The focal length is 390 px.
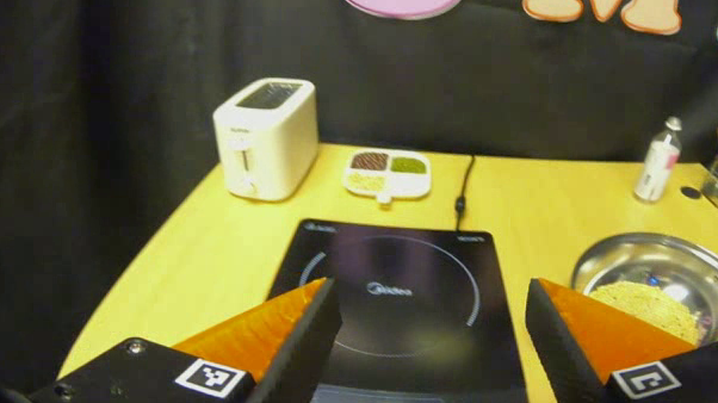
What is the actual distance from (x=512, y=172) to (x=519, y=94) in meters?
0.175

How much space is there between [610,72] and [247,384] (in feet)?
2.543

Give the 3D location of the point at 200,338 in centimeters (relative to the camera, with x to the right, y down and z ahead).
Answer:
(-5.2, 5.2, 10.9)

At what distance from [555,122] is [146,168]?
890 millimetres

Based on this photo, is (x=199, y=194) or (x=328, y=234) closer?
(x=328, y=234)

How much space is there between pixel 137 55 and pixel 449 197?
0.693 m

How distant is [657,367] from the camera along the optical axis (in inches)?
2.57

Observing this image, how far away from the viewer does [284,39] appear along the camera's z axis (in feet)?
2.303

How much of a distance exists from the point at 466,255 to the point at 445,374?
19.1 centimetres

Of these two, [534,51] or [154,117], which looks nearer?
[534,51]

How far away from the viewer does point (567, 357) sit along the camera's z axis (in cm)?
9.3

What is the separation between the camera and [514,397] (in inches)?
11.38

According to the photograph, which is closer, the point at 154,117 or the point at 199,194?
the point at 199,194

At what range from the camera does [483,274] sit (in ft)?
1.432

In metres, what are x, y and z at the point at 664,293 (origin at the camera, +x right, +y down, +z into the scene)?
(0.362, 0.161, 0.355)

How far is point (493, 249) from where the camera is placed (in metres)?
0.474

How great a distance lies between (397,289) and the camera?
0.421 meters

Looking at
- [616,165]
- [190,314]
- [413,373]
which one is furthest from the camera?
[616,165]

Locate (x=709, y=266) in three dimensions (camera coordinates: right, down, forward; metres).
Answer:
(0.430, 0.133, 0.334)

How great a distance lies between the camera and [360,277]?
439 mm

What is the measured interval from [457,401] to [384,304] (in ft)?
0.474

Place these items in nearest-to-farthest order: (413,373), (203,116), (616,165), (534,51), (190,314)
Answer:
(413,373) < (190,314) < (534,51) < (616,165) < (203,116)

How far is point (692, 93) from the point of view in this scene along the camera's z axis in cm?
54.3
